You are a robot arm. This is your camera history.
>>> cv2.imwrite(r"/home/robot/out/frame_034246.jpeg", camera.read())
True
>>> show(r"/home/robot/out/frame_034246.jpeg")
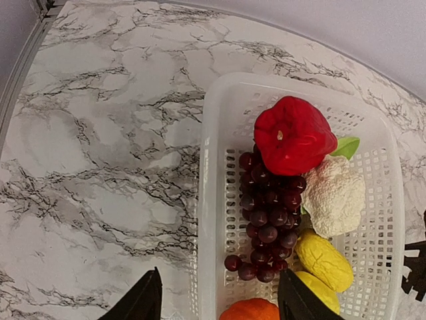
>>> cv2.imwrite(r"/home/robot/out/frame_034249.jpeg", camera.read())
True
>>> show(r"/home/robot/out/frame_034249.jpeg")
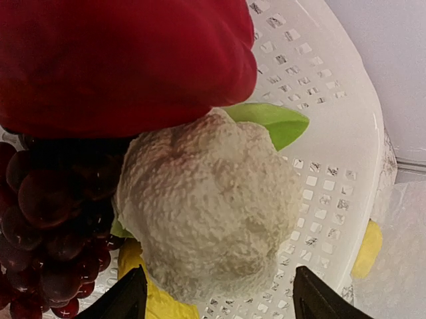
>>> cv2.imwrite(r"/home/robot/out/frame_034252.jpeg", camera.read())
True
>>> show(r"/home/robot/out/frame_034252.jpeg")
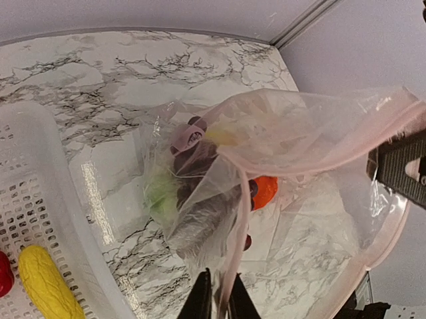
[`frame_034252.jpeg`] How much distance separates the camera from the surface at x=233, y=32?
~52.2 cm.
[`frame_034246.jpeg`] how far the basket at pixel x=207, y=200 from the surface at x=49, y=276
~23.7 cm.
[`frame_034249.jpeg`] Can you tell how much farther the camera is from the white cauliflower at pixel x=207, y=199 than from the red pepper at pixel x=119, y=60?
~3.3 cm.
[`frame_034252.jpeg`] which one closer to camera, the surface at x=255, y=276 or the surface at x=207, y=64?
The surface at x=255, y=276.
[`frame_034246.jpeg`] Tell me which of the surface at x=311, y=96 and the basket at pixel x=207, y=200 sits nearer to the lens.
The basket at pixel x=207, y=200.
